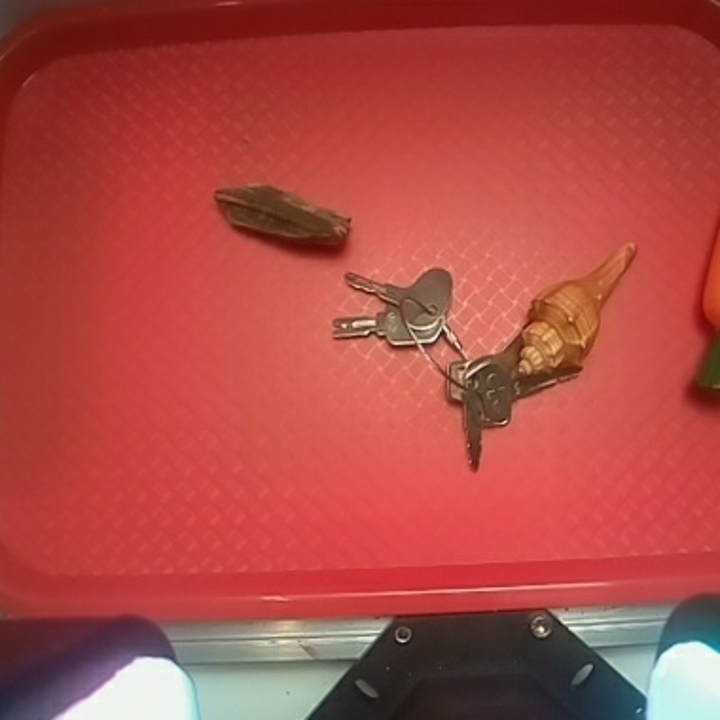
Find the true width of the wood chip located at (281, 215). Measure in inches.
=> 0.9
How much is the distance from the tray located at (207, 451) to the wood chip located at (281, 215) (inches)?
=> 4.6
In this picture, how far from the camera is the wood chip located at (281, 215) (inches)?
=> 11.5
